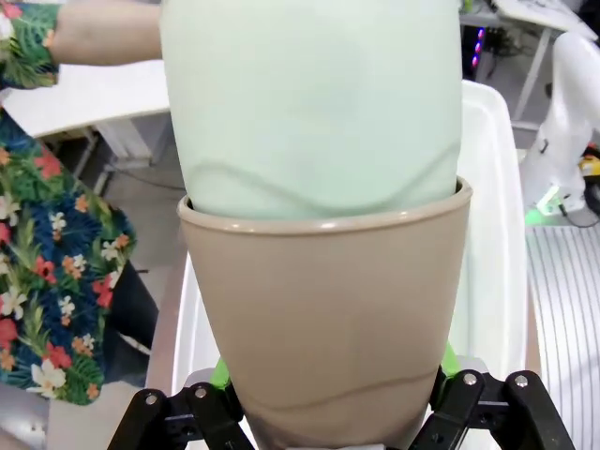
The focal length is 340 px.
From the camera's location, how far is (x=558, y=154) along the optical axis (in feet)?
1.840

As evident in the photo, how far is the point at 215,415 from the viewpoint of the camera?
84 mm

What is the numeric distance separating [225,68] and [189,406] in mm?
91

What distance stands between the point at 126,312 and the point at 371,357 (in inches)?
29.61

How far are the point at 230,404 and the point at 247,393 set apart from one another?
0.015 metres

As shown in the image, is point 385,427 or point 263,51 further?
point 385,427

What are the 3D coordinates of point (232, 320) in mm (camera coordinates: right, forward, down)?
(-16, 75, 20)

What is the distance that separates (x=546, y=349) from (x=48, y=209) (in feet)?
3.049

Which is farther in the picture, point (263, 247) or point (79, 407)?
point (79, 407)

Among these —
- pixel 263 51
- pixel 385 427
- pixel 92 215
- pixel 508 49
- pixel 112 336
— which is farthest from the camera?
pixel 508 49

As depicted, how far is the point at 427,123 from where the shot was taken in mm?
61

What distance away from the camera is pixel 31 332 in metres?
0.371

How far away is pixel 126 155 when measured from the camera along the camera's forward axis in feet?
6.622

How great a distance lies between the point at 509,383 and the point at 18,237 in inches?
21.51

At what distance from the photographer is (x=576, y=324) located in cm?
53.7

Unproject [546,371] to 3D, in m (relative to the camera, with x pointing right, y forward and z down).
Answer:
(0.483, 0.504, 0.278)

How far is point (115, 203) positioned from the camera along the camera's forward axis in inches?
73.35

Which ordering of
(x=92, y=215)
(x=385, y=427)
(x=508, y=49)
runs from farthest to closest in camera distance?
1. (x=508, y=49)
2. (x=92, y=215)
3. (x=385, y=427)

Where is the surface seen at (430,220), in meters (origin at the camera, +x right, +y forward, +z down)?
(0.025, 0.063, -0.002)

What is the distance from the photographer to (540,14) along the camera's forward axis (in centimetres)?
124.3

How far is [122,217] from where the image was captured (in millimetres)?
606

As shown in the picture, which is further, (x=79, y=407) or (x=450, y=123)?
(x=79, y=407)

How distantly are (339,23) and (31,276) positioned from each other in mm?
534
